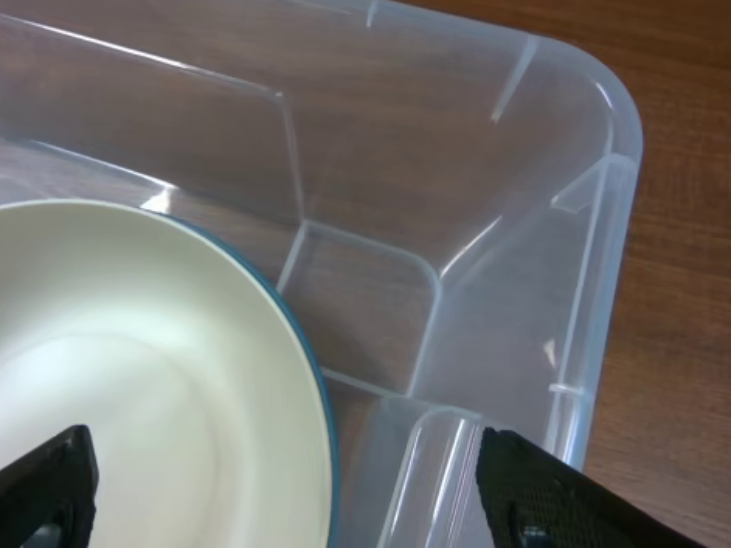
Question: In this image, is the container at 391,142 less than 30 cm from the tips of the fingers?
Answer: Yes

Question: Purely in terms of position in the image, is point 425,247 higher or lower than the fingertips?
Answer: Higher

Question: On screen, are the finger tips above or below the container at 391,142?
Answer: Below

